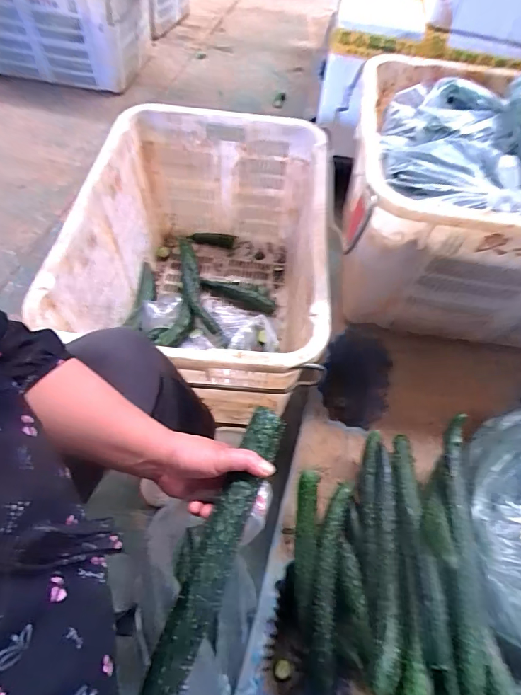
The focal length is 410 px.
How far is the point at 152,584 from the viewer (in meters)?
0.694

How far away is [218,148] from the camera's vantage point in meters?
1.011

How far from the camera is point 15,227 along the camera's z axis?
1.183 metres

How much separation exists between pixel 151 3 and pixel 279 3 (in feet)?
2.658

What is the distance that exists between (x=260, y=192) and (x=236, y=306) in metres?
0.321

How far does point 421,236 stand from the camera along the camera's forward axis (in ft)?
2.152

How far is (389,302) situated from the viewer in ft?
2.674

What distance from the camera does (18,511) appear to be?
24.7 cm

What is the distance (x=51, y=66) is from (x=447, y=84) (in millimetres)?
1379

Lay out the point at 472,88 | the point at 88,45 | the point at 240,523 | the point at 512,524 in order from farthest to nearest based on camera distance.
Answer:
the point at 88,45 > the point at 472,88 > the point at 512,524 > the point at 240,523

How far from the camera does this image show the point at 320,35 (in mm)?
1816

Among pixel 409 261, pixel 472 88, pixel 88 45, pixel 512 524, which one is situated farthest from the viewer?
pixel 88 45

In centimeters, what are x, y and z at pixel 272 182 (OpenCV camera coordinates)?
(3.1, -43.3, 107.7)

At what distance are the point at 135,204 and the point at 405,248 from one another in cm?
62.8

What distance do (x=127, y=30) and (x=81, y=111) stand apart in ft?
1.267

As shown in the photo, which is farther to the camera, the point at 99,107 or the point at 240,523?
the point at 99,107

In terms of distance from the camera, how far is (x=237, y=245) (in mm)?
1195

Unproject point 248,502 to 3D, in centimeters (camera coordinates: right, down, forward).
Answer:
(-1.2, 15.5, 41.1)

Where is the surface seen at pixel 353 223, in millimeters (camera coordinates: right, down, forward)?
(174, -232, 767)

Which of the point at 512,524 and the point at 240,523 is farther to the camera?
the point at 512,524

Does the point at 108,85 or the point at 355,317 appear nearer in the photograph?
the point at 355,317

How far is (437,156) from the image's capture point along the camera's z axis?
0.686 metres

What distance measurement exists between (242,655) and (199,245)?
0.972 metres
